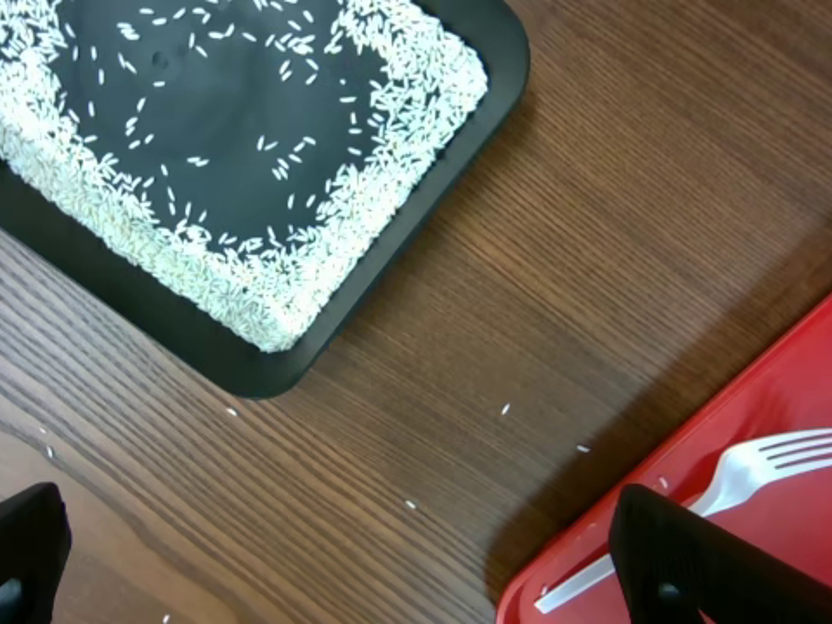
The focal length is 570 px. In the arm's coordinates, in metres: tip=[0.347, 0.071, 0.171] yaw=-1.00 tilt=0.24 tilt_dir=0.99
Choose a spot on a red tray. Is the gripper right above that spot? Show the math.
Red tray: pixel (819, 519)
Spot straight below the gripper: (379, 296)
Gap right in the picture ≈ 0.220 m
Gap up in the picture ≈ -0.104 m
Picture right, in the arm's axes = (cos(yaw), sin(yaw)) = (cos(-1.00), sin(-1.00)) = (0.540, -0.841)
Picture up, in the arm's axes = (-sin(yaw), cos(yaw)) = (0.841, 0.540)
Move = gap right * picture right + gap up * picture up = 0.220 * (0.540, -0.841) + (-0.104) * (0.841, 0.540) = (0.031, -0.241) m
Goal = tip + move = (0.347, 0.071) + (0.031, -0.241) = (0.378, -0.170) m
Distance to move = sqrt(0.031^2 + (-0.241)^2) = 0.243 m
Lined up (within 0.02 m)? 0.243 >= 0.02, so no
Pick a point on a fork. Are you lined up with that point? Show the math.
Fork: pixel (765, 460)
Spot straight below the gripper: (379, 296)
Gap right in the picture ≈ 0.187 m
Gap up in the picture ≈ -0.072 m
Picture right, in the arm's axes = (cos(yaw), sin(yaw)) = (cos(-1.00), sin(-1.00)) = (0.540, -0.841)
Picture up, in the arm's axes = (-sin(yaw), cos(yaw)) = (0.841, 0.540)
Move = gap right * picture right + gap up * picture up = 0.187 * (0.540, -0.841) + (-0.072) * (0.841, 0.540) = (0.040, -0.196) m
Goal = tip + move = (0.347, 0.071) + (0.040, -0.196) = (0.387, -0.125) m
Distance to move = sqrt(0.040^2 + (-0.196)^2) = 0.200 m
Lined up (within 0.02 m)? 0.200 >= 0.02, so no
